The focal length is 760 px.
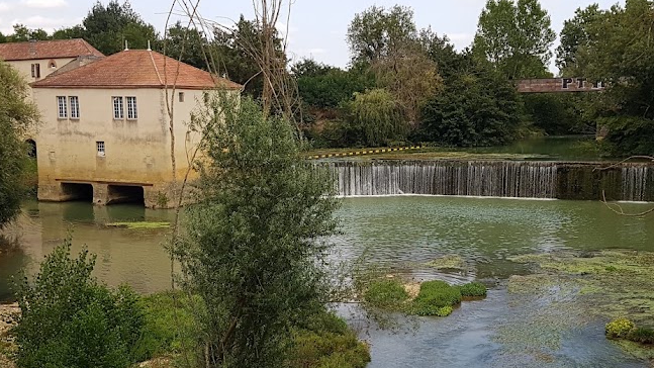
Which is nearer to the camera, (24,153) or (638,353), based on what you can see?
(638,353)

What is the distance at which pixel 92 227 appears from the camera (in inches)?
1026

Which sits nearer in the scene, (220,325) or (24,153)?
(220,325)

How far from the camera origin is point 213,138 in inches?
280

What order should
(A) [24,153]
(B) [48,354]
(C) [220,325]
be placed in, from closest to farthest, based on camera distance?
(C) [220,325]
(B) [48,354]
(A) [24,153]

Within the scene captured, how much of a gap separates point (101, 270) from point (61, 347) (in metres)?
9.35

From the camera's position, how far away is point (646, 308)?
581 inches

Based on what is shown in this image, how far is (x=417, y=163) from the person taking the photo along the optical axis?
1228 inches

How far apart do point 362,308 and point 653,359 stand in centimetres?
565

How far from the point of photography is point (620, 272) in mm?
17750

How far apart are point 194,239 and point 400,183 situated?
24809 mm

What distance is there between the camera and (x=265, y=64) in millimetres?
6644

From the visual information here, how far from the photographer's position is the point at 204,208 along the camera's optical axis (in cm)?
701

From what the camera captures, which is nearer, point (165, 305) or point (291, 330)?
point (291, 330)

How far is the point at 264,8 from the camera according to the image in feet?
21.3

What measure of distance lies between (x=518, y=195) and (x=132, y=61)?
53.3ft

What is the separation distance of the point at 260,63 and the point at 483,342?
8490mm

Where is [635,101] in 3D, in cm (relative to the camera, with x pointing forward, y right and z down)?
(3582, 1468, -392)

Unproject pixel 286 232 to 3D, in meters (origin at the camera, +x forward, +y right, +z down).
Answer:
(7.05, -0.37, 0.45)

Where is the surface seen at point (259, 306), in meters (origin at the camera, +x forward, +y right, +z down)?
(7.07, -0.63, 1.15)

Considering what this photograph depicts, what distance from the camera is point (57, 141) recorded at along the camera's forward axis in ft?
102

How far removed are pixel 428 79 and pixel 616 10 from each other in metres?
13.6

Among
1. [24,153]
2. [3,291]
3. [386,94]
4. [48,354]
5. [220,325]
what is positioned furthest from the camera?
[386,94]
